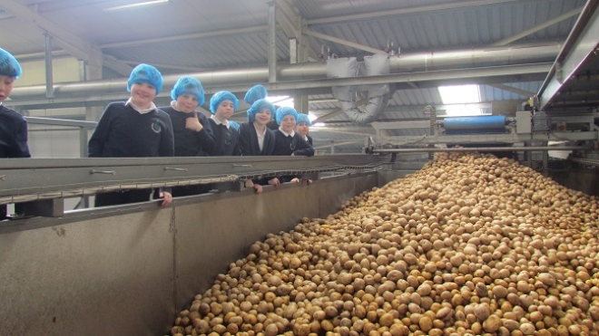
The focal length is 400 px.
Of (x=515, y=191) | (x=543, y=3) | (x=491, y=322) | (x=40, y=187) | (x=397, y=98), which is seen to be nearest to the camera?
(x=40, y=187)

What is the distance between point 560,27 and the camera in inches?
275

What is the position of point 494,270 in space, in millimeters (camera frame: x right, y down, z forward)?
(1002, 528, 2061)

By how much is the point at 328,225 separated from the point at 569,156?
3683 mm

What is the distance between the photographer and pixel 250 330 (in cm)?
192

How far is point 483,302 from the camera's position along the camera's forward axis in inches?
73.7

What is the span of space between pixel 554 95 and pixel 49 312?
4525 mm

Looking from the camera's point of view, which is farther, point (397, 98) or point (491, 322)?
point (397, 98)

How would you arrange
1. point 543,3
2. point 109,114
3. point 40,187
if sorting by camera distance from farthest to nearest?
point 543,3, point 109,114, point 40,187

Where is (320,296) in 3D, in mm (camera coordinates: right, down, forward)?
(113, 684, 2125)

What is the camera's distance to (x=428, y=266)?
7.04 feet

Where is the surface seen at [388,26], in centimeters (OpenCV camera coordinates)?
(163, -259, 732)

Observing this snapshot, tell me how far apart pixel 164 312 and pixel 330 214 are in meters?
2.22

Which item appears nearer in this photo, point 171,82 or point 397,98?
point 171,82

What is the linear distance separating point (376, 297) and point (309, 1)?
19.3 feet

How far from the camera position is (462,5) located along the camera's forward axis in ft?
20.9

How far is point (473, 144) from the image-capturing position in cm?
520

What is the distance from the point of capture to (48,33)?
25.3ft

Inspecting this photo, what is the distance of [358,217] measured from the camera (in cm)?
317

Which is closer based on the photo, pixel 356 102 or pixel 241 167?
pixel 241 167

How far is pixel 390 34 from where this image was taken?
7.54 metres

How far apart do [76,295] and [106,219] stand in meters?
0.30

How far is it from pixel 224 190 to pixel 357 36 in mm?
6119
